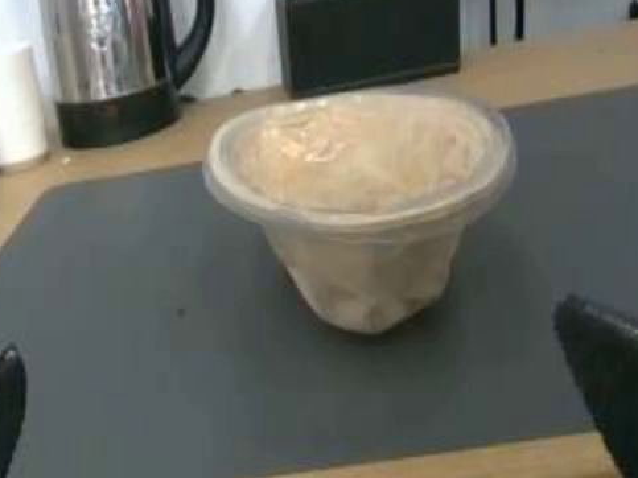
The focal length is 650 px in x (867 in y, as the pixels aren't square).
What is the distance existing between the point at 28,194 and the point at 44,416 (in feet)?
1.208

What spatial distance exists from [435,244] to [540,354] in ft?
0.195

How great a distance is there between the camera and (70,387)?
31.3 centimetres

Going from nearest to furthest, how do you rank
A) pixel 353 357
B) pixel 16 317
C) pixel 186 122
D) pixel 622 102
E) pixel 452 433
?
pixel 452 433, pixel 353 357, pixel 16 317, pixel 622 102, pixel 186 122

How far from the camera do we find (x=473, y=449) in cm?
25.0

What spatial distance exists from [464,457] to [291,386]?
0.277 ft

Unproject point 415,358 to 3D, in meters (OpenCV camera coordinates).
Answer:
(0.044, 0.042, 0.307)

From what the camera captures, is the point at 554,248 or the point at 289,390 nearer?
the point at 289,390

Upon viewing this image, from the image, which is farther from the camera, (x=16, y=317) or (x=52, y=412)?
(x=16, y=317)

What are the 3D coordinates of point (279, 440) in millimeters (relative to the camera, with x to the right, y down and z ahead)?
(-16, 63, 265)

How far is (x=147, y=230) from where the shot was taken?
489mm

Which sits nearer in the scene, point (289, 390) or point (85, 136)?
point (289, 390)

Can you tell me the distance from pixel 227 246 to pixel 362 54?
39.0 centimetres

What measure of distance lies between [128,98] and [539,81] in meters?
0.448

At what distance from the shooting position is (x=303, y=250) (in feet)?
0.954

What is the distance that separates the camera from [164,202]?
538mm

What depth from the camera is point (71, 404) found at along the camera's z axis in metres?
0.302

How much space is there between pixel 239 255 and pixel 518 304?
178 mm

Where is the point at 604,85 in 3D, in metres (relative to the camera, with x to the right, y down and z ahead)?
(0.277, -0.112, 0.678)

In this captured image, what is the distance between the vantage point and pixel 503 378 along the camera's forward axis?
0.289m

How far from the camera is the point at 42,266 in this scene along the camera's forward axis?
451mm

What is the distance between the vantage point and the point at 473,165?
12.58 inches

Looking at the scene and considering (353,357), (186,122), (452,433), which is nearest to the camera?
(452,433)
